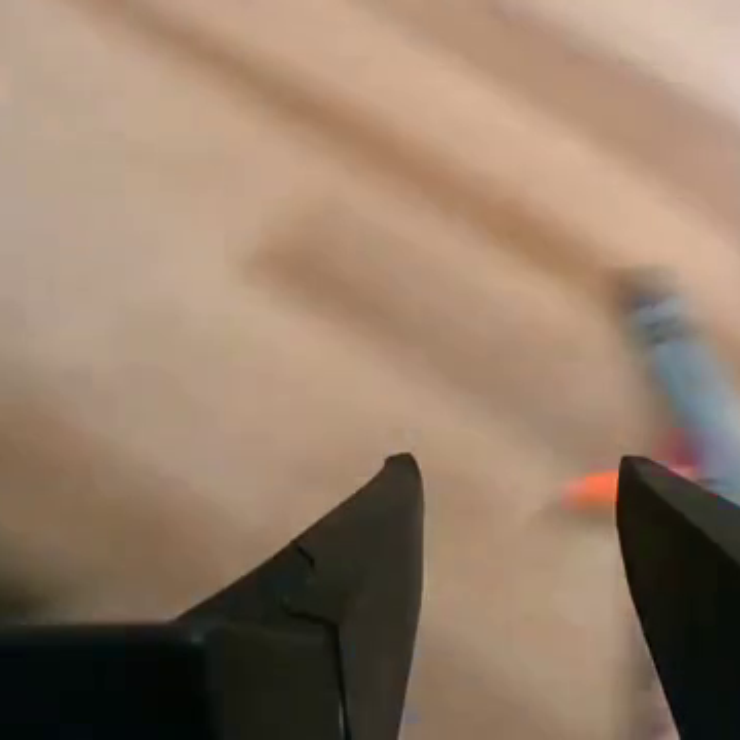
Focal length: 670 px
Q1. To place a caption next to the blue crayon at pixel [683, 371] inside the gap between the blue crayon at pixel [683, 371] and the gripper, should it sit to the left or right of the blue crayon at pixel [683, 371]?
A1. left

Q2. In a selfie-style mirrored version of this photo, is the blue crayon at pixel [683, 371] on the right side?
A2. no

